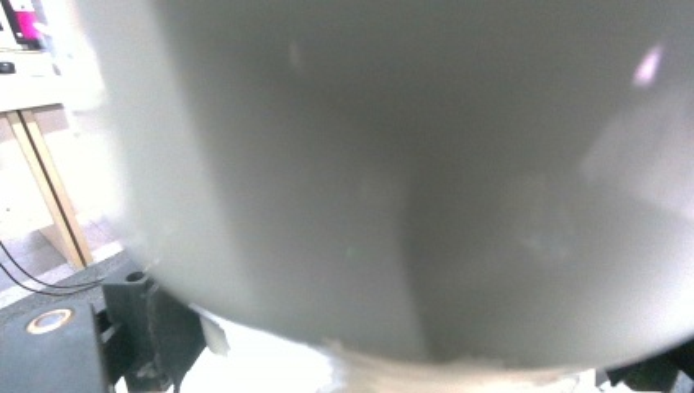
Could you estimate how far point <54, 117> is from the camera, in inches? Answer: 47.6
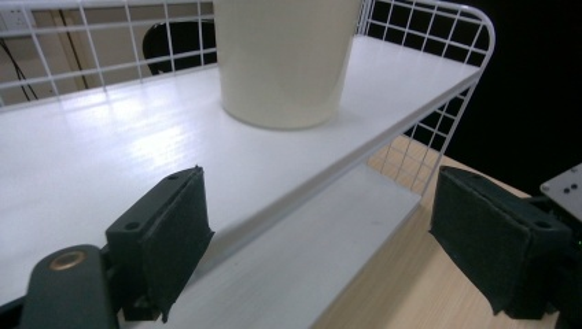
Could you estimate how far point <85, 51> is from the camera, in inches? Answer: 49.9
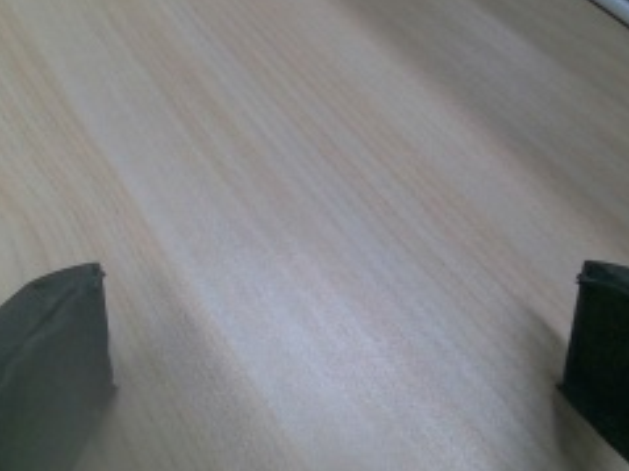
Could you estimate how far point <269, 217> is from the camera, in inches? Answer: 5.4
